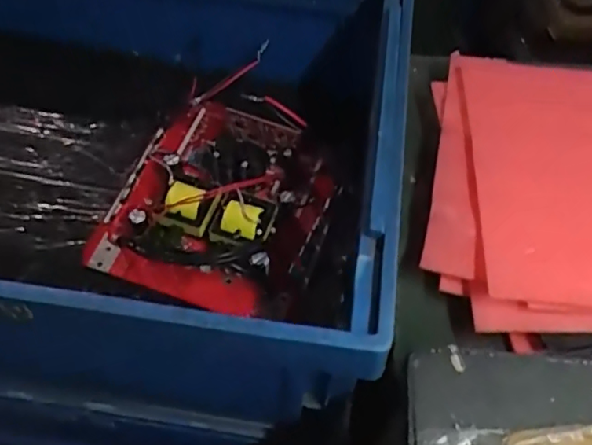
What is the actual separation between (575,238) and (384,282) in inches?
9.03

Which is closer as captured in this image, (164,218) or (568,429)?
(568,429)

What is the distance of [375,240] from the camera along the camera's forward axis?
0.352 meters

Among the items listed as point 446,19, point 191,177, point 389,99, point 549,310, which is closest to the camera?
point 389,99

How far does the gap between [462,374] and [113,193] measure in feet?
1.048

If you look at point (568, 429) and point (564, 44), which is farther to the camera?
point (564, 44)

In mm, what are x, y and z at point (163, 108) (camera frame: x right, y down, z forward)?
(-121, -104, 539)

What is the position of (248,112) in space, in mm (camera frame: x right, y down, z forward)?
(-42, -96, 514)

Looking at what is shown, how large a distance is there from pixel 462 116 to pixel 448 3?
0.942 m

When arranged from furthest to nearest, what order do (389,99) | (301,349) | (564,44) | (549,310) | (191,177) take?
1. (564,44)
2. (191,177)
3. (549,310)
4. (389,99)
5. (301,349)

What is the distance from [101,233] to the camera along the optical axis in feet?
1.567

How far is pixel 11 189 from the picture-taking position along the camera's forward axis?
49.1 centimetres

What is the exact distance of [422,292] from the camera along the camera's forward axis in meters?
0.482

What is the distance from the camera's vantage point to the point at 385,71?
0.406 metres

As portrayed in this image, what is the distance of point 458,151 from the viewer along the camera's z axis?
511 mm

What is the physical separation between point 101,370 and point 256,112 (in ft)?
0.816

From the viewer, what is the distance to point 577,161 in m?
0.511

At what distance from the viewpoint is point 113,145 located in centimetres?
51.7

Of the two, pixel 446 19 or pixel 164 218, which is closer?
pixel 164 218

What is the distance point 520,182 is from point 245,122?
9.38 inches

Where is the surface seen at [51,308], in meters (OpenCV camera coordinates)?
(-0.132, 0.046, 0.317)

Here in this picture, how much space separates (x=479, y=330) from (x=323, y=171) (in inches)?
7.50

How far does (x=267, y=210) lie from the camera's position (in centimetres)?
47.1
